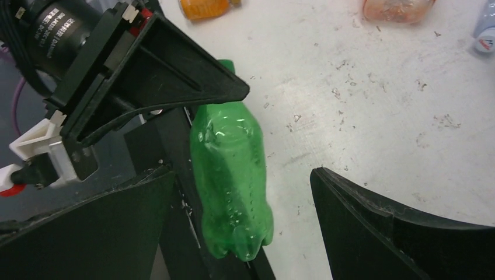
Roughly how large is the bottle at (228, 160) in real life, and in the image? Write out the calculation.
Real size ≈ 12.1 cm
Endpoints: (221, 104), (241, 259)
Size in the image = √((241 − 221)² + (259 − 104)²) = 156 px
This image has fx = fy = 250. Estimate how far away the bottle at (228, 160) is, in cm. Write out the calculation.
Distance from the camera = focal length × real size ÷ size in the image = 250 × 12.1 ÷ 156 = 19.4 cm
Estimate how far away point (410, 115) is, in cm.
40.6
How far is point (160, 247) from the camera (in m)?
0.445
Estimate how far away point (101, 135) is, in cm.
16.5
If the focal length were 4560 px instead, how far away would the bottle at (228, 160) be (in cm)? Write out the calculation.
Distance from the camera = focal length × real size ÷ size in the image = 4560 × 12.1 ÷ 156 = 353.7 cm
